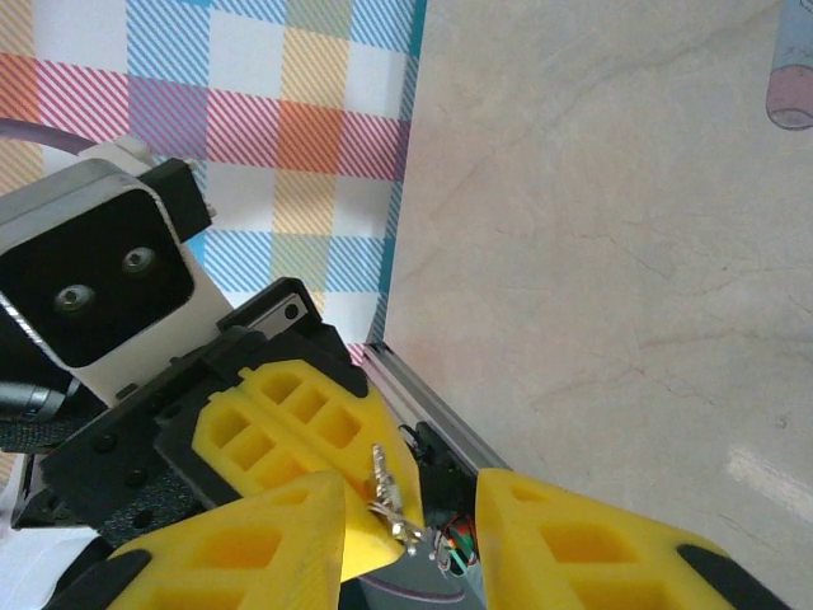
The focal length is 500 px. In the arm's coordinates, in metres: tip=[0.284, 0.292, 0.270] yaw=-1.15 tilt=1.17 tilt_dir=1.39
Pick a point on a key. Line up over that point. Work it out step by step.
Key: at (388, 487)
Where the gripper would land: right of the image
Gap right in the image ≈ -0.026 m
Gap up in the image ≈ -0.006 m
Image right, in the arm's axes = (cos(yaw), sin(yaw)) = (cos(-1.15), sin(-1.15)) = (0.408, -0.913)
Image up, in the arm's axes = (-sin(yaw), cos(yaw)) = (0.913, 0.408)
Move = gap right × image right + gap up × image up = -0.026 × (0.408, -0.913) + (-0.006) × (0.913, 0.408) = (-0.016, 0.021) m
Goal = tip + move = (0.284, 0.292) + (-0.016, 0.021) = (0.268, 0.313) m
Distance to move = √((-0.016)² + 0.021²) = 0.026 m
Lined up to begin with (within 0.02 m)? 0.026 ≥ 0.02, so no
